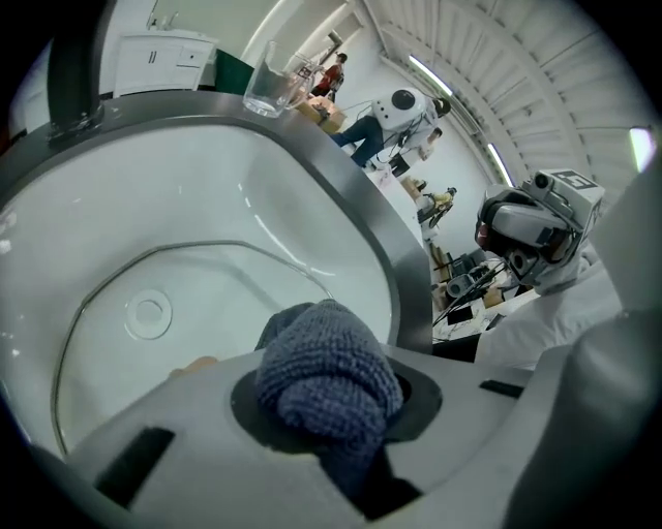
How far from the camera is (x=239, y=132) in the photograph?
5.92 inches

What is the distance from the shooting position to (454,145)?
2.710 metres

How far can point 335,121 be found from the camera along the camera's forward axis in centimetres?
211.5

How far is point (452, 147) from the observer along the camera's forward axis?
2.761 m

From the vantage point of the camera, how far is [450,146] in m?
2.769

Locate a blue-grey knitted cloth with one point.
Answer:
(329, 377)

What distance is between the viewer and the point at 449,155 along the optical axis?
290.5cm

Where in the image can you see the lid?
(208, 280)
